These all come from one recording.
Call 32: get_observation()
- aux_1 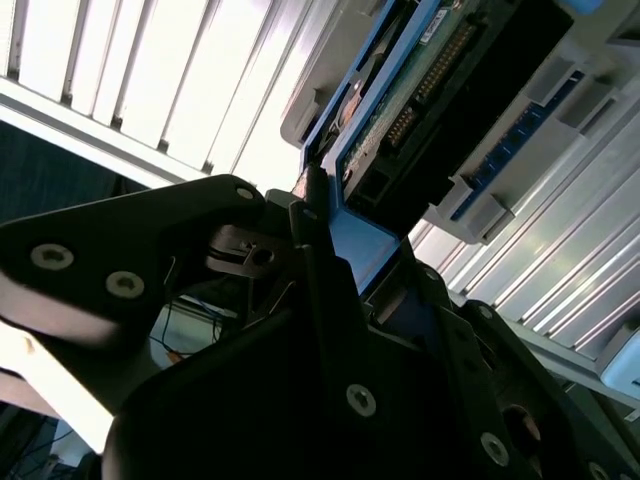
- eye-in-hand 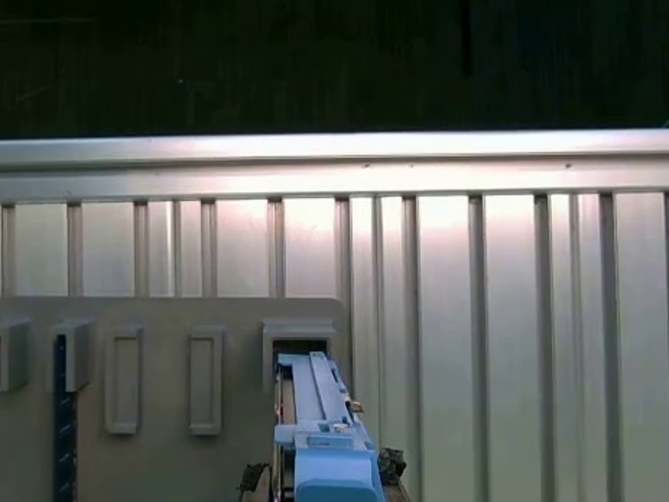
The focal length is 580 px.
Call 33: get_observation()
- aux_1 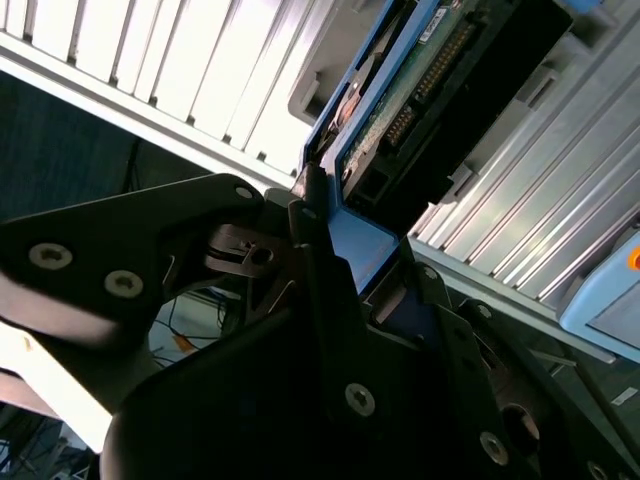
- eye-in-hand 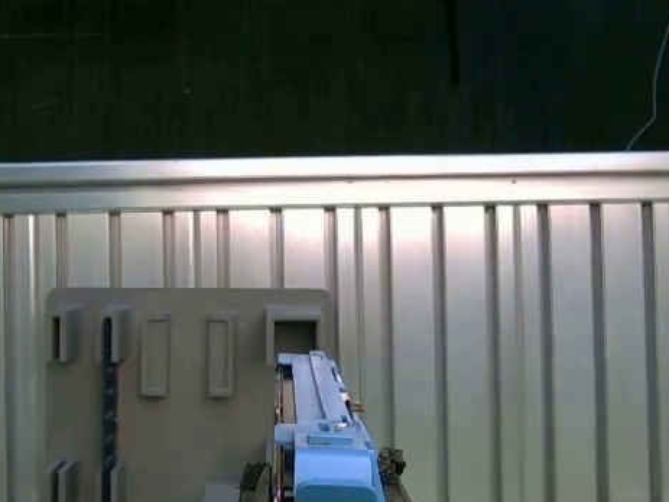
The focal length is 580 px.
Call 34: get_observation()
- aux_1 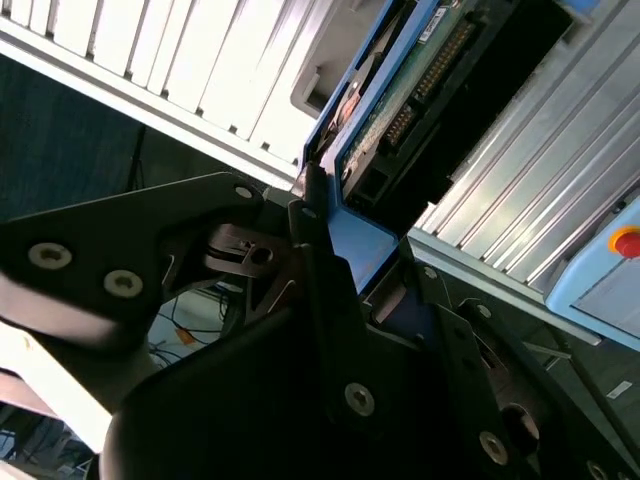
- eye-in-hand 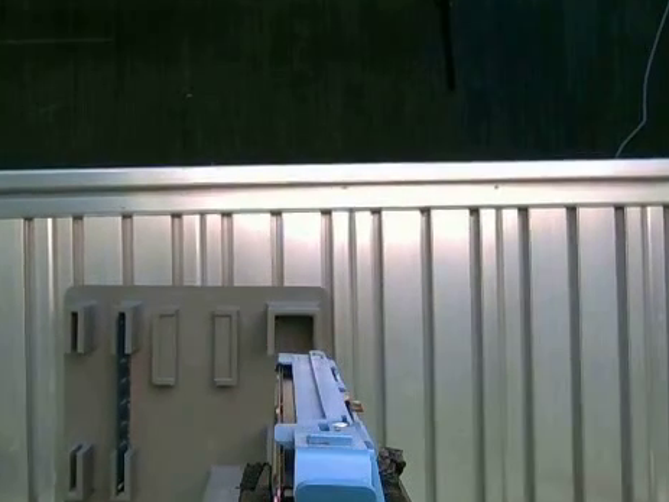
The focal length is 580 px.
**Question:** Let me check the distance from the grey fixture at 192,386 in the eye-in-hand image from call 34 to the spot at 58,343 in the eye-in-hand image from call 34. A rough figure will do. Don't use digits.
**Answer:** One hundred thirteen millimetres

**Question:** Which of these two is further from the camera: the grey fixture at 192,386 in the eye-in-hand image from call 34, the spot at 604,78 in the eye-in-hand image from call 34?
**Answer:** The spot at 604,78 in the eye-in-hand image from call 34

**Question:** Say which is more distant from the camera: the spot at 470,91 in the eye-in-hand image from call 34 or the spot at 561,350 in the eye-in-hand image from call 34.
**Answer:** The spot at 470,91 in the eye-in-hand image from call 34

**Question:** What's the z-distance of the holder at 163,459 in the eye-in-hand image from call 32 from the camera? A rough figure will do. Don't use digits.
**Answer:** Three hundred twenty millimetres

